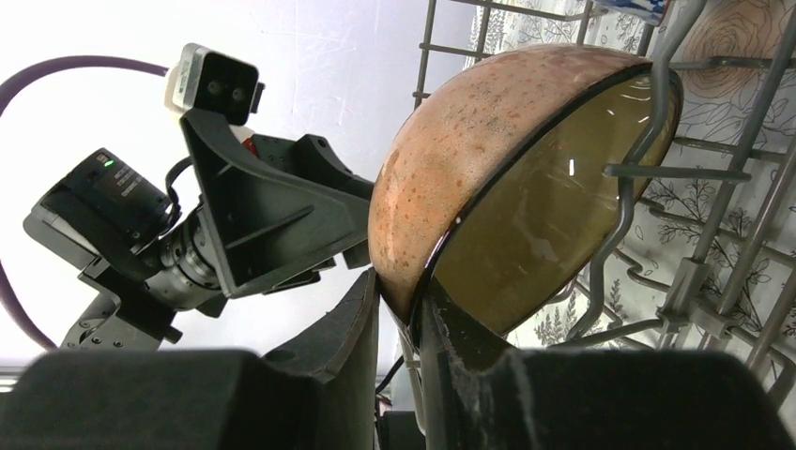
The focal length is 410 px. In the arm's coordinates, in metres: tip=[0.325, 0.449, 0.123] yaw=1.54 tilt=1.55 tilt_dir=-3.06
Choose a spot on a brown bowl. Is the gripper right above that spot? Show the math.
Brown bowl: at (545, 107)
Where the gripper would land: (660, 300)
Gap right in the image ≈ 0.074 m, ignoring height (the point only appears left of the landing spot because of the viewpoint)
Gap up in the image ≈ 0.013 m
Image right, in the arm's axes = (cos(yaw), sin(yaw)) = (cos(1.54), sin(1.54)) = (0.031, 1.000)
Image up, in the arm's axes = (-sin(yaw), cos(yaw)) = (-1.000, 0.031)
Move = gap right × image right + gap up × image up = 0.074 × (0.031, 1.000) + 0.013 × (-1.000, 0.031) = (-0.011, 0.074) m
Target = tip + move = (0.325, 0.449) + (-0.011, 0.074) = (0.314, 0.523) m
Distance to move = √((-0.011)² + 0.074²) = 0.075 m
Lined up (within 0.02 m)? 0.075 ≥ 0.02, so no
